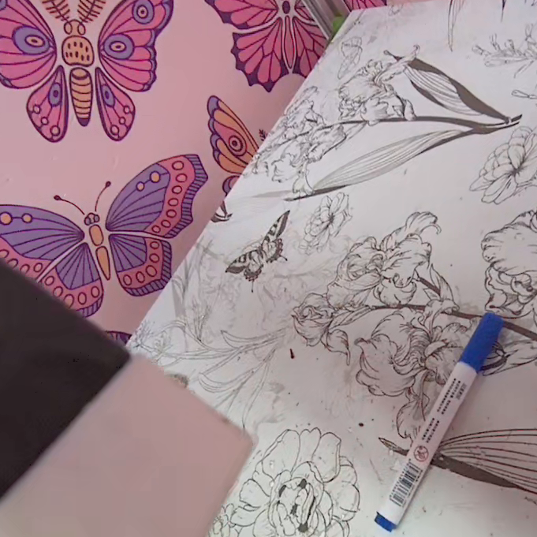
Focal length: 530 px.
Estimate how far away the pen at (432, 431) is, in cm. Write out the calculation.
Real size ~ 13.7 cm
Endpoints: (381, 528), (495, 314)
Size in pixels = sqrt((495 - 381)**2 + (528 - 314)**2) = 242 px
Distance from the camera = focal length * real size / size in pixels = 530 * 13.7 / 242 = 30.0 cm
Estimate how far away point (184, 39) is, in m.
0.626
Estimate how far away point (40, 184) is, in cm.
59.3
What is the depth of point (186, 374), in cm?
52.3
